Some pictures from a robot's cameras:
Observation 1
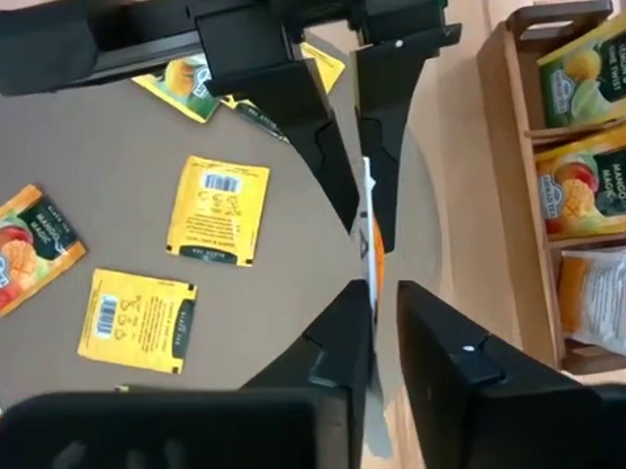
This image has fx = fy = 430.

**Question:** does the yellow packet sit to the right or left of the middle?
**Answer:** left

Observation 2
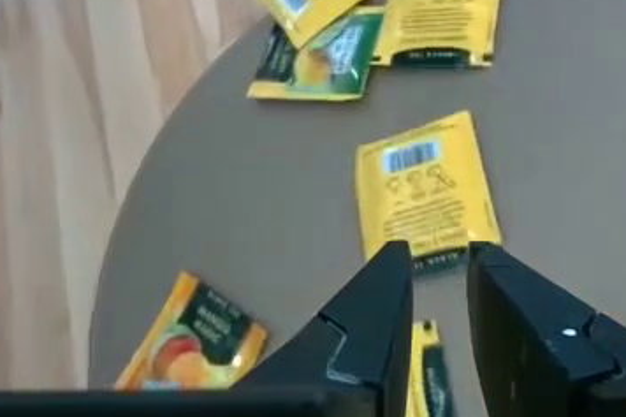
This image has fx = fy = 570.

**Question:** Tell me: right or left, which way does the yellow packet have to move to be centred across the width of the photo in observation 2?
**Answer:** left

